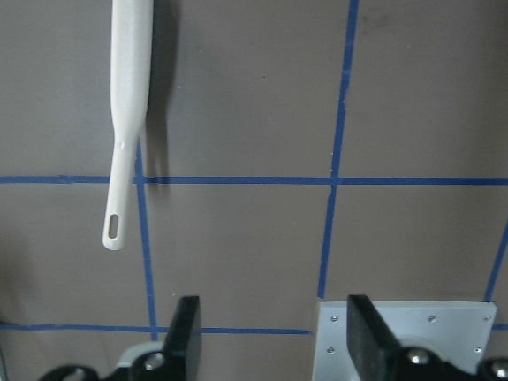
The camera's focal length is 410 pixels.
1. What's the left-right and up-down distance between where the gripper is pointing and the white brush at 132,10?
left: 119 millimeters; up: 188 millimeters
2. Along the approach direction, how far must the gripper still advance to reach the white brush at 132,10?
248 millimeters
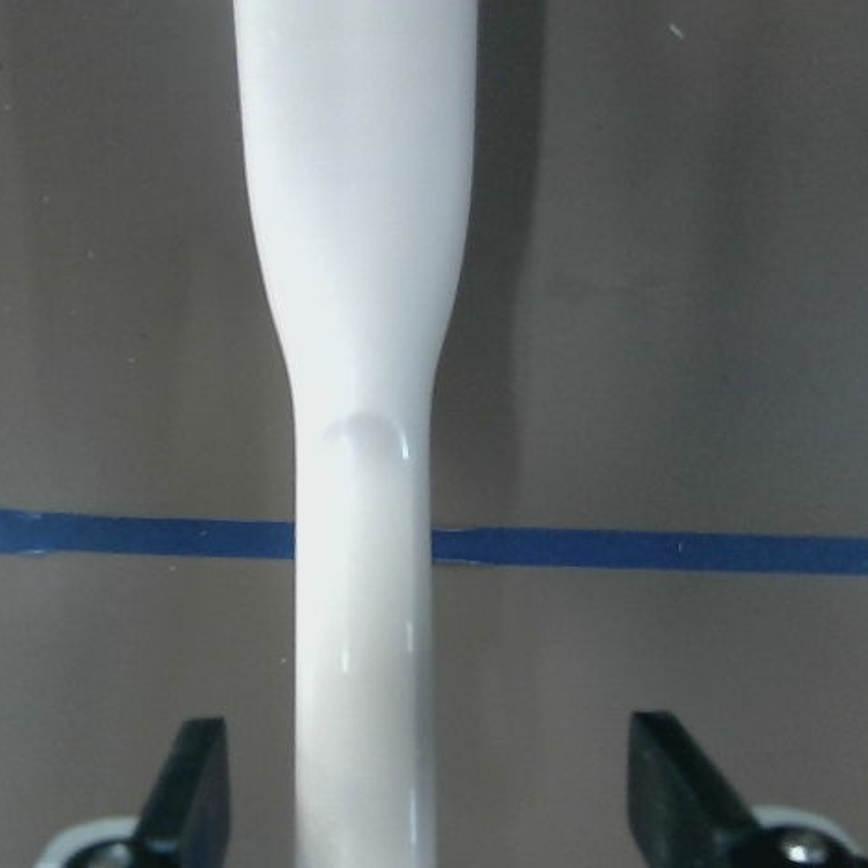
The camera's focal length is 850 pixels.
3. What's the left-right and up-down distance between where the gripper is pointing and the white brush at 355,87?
left: 13 millimeters; up: 116 millimeters
